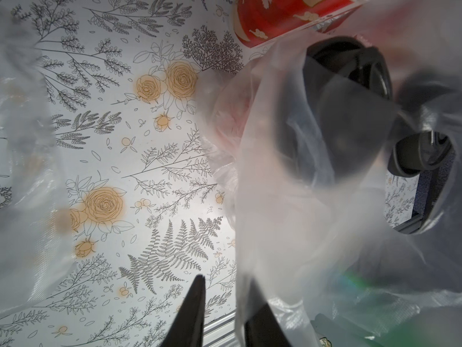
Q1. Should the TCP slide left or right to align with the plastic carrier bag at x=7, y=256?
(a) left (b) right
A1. (a) left

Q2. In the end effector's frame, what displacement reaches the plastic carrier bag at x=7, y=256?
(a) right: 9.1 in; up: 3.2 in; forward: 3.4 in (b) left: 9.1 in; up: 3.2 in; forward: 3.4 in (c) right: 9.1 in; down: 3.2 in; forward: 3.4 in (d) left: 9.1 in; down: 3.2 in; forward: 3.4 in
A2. (d) left: 9.1 in; down: 3.2 in; forward: 3.4 in

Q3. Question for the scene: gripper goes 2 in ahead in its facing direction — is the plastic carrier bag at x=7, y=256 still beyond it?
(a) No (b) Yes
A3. (b) Yes

